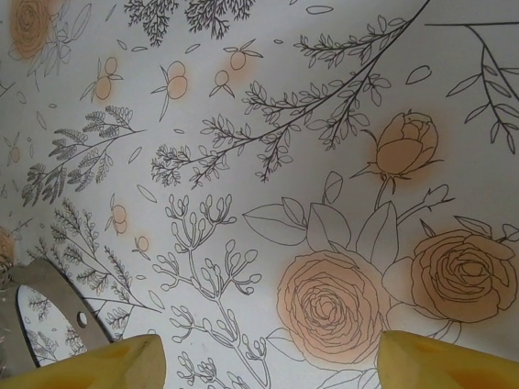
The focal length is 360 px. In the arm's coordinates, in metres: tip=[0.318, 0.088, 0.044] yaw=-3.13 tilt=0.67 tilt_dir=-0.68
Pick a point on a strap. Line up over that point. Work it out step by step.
Strap: pixel (58, 291)
Where the gripper would land: (319, 314)
Offset right in the image ≈ -0.155 m
Offset up in the image ≈ -0.010 m, after correcting for the viewing angle (in raw pixels, the point is above the landing spot)
Image right, in the arm's axes = (cos(yaw), sin(yaw)) = (cos(-3.13), sin(-3.13)) = (-1.000, -0.012)
Image up, in the arm's axes = (-sin(yaw), cos(yaw)) = (0.012, -1.000)
Move = offset right × image right + offset up × image up = -0.155 × (-1.000, -0.012) + (-0.010) × (0.012, -1.000) = (0.155, 0.012) m
Target = tip + move = (0.318, 0.088) + (0.155, 0.012) = (0.473, 0.100) m
Length of the move = √(0.155² + 0.012²) = 0.155 m
Already lined up (within 0.02 m)? 0.155 ≥ 0.02, so no
